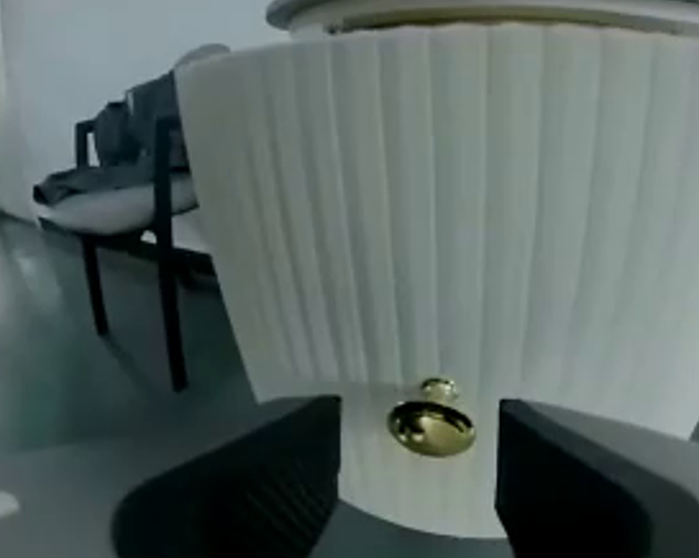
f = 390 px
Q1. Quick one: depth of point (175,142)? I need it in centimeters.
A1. The depth is 102.4 cm.

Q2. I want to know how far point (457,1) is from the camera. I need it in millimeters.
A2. Maybe 200 mm.

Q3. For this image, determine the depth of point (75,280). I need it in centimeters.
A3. Around 149.5 cm.

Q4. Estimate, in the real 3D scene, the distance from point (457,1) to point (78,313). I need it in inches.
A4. About 60.6 in.

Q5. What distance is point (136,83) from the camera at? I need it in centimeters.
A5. About 121.3 cm.

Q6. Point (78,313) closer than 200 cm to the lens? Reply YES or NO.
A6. YES

